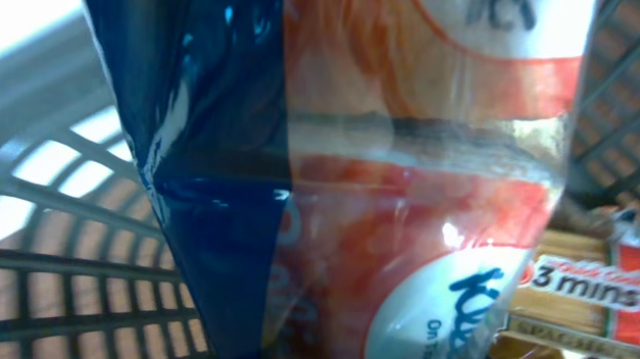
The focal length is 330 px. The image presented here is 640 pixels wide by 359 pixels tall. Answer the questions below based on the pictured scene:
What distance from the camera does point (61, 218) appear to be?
0.188m

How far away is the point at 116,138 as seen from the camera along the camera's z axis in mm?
188

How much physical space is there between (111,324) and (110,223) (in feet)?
0.204

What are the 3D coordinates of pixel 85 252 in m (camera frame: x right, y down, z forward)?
(-0.143, 0.044, 0.200)

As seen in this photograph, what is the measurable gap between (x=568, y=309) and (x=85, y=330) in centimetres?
28.7

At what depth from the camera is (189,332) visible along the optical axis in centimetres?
24.8

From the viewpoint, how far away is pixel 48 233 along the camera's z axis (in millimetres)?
182

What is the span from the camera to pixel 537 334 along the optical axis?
0.701 ft

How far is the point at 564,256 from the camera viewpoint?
212 millimetres

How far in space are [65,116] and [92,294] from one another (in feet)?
0.343

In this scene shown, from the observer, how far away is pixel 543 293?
0.210 meters

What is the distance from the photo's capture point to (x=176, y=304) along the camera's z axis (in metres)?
0.251

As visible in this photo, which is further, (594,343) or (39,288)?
(594,343)

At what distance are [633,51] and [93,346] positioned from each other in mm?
389

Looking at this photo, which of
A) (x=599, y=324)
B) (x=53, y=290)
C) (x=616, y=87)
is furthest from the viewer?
(x=616, y=87)

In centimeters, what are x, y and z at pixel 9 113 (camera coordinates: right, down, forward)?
(-14.5, -3.1, 15.4)

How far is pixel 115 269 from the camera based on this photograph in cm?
21.7

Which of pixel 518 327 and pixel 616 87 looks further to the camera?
pixel 616 87

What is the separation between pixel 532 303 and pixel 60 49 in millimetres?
297

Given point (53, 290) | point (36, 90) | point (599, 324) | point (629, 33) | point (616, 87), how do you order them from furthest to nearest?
point (616, 87) → point (629, 33) → point (599, 324) → point (53, 290) → point (36, 90)

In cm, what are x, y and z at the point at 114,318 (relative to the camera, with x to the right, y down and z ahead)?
(-12.5, 8.5, 20.1)

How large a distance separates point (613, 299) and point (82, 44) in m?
0.322

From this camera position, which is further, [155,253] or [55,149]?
[155,253]
